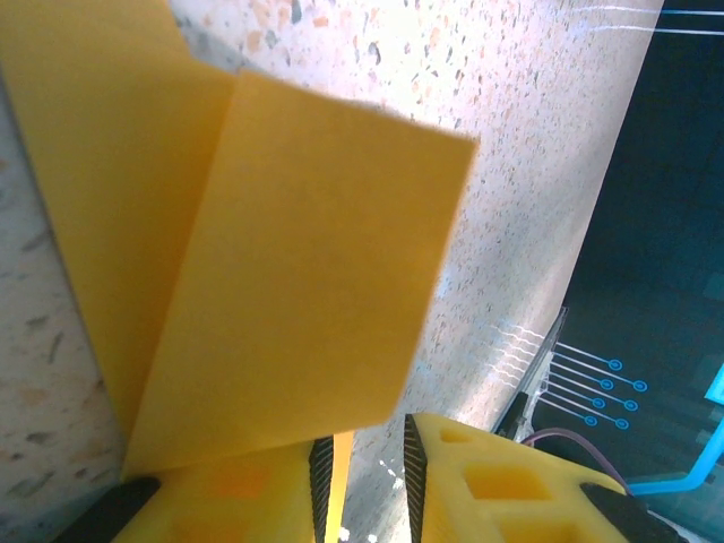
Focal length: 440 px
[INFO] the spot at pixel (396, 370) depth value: 7.2cm
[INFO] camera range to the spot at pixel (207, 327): 5.9cm
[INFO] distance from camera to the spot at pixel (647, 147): 53.5cm
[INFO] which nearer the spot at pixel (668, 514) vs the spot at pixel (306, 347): the spot at pixel (306, 347)
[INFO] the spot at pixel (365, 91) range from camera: 8.1cm
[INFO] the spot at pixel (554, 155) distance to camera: 23.9cm
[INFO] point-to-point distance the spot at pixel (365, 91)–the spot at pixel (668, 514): 80.8cm
